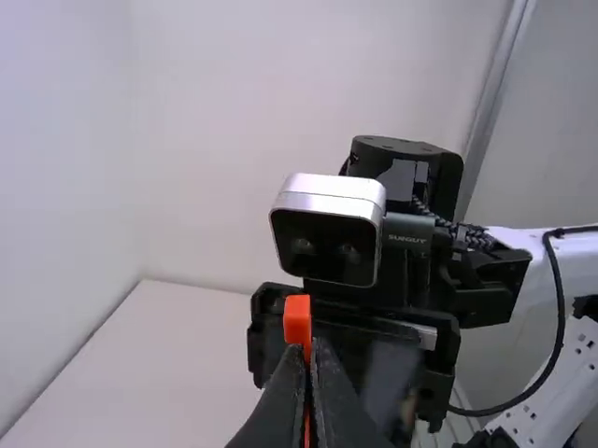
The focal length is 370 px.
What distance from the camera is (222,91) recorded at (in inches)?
32.64

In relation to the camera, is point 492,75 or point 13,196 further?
point 492,75

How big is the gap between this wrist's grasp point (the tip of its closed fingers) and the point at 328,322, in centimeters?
7.1

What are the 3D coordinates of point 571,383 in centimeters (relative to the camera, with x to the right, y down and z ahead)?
(28.7, 16.9, 39.2)

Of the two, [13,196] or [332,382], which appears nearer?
[332,382]

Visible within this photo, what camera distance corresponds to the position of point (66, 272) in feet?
2.27

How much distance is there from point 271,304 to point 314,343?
103 mm

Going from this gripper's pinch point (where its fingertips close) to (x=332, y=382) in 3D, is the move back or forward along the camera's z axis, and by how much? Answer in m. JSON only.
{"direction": "back", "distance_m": 0.026}

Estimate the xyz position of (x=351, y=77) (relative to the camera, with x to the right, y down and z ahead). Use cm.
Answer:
(10.0, -33.4, 81.1)

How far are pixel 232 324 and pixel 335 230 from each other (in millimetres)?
822

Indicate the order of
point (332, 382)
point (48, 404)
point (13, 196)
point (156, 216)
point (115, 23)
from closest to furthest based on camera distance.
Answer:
point (332, 382) < point (13, 196) < point (48, 404) < point (115, 23) < point (156, 216)

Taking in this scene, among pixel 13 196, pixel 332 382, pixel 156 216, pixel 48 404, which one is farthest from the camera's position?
pixel 156 216

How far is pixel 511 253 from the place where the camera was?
0.27 metres

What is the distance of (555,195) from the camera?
88.7cm

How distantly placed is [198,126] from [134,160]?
188mm

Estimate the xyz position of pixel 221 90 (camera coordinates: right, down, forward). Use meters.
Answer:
(-0.194, -0.314, 0.828)

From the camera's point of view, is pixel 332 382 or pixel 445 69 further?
pixel 445 69

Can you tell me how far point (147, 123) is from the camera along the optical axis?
85.9cm

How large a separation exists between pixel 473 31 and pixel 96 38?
0.76 meters

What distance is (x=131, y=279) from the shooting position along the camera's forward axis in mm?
978

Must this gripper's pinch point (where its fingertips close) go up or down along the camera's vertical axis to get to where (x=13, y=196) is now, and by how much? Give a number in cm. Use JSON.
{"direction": "up", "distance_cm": 8.1}

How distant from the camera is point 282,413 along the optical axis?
0.196 ft

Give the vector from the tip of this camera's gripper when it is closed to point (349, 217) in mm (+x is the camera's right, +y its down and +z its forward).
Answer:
(15, -38, 36)

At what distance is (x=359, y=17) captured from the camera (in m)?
0.77

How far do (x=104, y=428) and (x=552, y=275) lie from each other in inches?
26.68

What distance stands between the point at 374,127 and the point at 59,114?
62.6 cm

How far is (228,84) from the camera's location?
0.82 meters
